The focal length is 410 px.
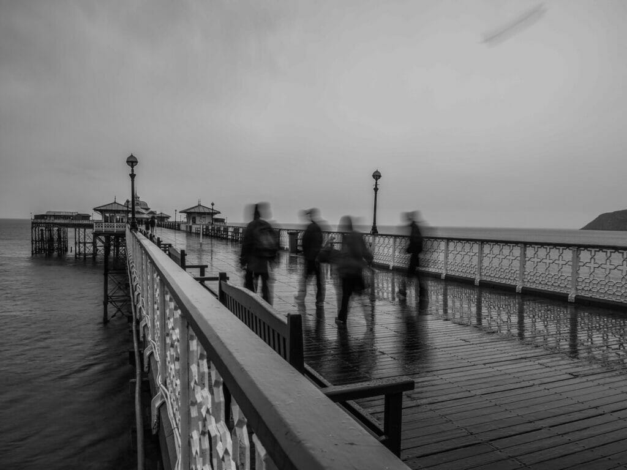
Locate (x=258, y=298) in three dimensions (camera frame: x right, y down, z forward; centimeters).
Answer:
(-30, 34, 221)

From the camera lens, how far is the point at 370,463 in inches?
23.4

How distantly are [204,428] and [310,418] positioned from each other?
1.03 metres

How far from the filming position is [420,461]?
107 inches

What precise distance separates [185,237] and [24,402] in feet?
75.5

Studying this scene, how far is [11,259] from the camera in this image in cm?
5275

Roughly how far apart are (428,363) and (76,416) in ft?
34.0

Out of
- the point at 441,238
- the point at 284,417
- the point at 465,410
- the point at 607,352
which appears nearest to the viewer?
the point at 284,417

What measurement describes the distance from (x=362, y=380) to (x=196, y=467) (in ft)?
8.75

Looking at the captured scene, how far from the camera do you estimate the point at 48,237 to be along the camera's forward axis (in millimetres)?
64312

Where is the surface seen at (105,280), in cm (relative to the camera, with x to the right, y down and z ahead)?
(-1067, 233, 2088)

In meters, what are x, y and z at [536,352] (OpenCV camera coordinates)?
(2.77, 1.47, 5.07)

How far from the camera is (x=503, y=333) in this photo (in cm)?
596

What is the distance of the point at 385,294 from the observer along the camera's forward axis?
9266 mm

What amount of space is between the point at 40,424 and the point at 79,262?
46067 mm

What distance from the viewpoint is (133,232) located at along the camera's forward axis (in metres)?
8.70

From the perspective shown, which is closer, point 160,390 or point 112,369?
point 160,390

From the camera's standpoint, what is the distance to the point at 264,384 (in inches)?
33.9

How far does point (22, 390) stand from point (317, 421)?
15.3 meters

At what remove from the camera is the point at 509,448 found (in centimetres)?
289

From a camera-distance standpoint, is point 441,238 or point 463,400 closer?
point 463,400

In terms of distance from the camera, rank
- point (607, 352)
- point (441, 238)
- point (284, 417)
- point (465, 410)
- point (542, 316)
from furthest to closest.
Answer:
point (441, 238)
point (542, 316)
point (607, 352)
point (465, 410)
point (284, 417)

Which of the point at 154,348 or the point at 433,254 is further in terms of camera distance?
the point at 433,254
